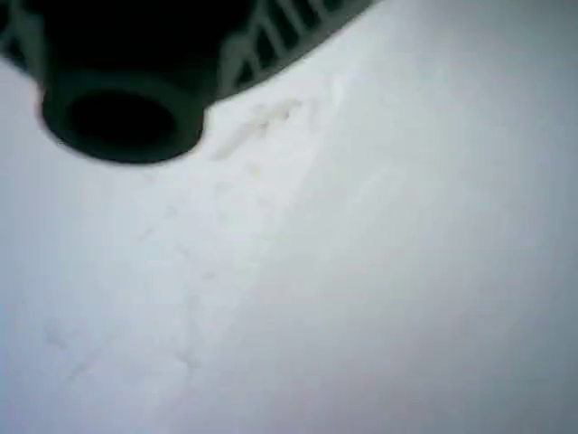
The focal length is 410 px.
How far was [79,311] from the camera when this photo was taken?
0.803 feet

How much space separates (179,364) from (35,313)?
0.09 meters

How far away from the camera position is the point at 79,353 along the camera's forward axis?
0.801 ft

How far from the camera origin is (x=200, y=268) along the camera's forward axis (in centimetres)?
25.9

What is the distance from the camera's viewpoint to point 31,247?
0.24 m

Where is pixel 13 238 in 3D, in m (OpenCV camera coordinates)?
(-0.156, 0.016, 0.239)

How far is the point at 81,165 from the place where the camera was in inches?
9.75

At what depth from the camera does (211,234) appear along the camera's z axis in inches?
10.27

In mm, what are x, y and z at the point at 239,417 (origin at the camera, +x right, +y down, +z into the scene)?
(-28, 131, 262)

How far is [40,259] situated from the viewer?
0.24 meters

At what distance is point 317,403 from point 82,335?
154 millimetres

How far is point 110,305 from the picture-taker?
9.78 inches

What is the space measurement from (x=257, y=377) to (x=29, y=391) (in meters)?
0.13

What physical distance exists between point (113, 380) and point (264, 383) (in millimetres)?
92
